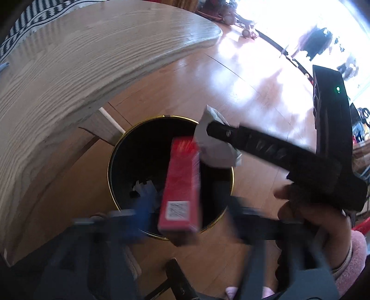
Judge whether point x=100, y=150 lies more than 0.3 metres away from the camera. yes
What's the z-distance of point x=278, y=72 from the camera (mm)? 1296 millimetres
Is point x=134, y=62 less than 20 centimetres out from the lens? yes
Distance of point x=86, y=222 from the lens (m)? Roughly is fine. 0.06 metres
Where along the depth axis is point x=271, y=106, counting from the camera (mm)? 899 millimetres
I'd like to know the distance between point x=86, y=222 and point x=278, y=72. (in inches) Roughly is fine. 79 inches
